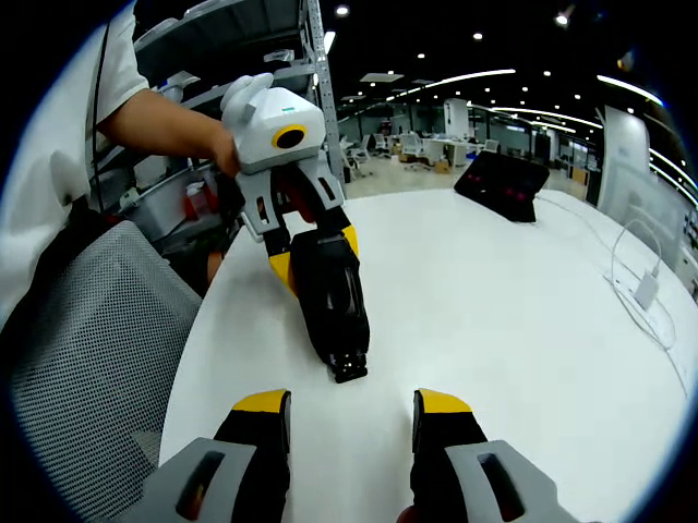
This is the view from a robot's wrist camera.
How far does the camera sit from the point at x=373, y=300 in mm? Just the number.

217

The point at x=359, y=169 vs the point at x=381, y=425, which is nearer the lens?

point at x=381, y=425

Estimate the camera's range to the point at x=375, y=206. Report lengths in mm. Just the number.

429

What's the camera's distance to the point at x=395, y=471 in mm? Just the number.

97

Estimate the camera's range to the point at x=378, y=125. Report lengths in mm. Just the number.

4808

Estimate the camera's range to the point at x=461, y=235. Report lengths in mm. Just the number.

296

